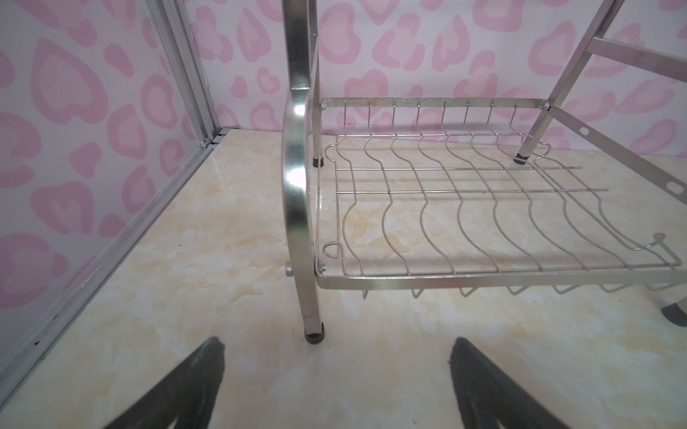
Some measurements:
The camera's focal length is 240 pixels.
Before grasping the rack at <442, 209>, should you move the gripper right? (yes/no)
Yes
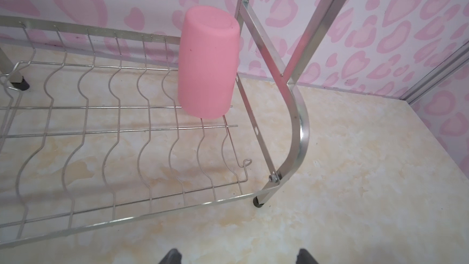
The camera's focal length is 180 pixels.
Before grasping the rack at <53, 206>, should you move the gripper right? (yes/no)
No
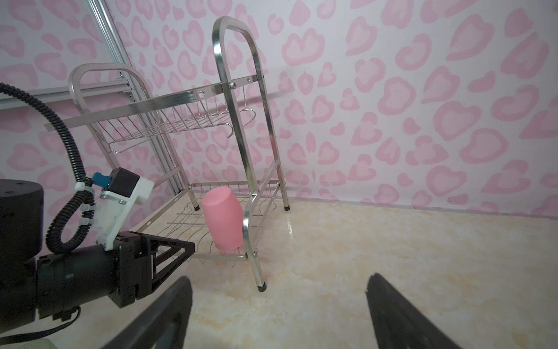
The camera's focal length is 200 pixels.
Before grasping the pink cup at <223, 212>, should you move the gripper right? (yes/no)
No
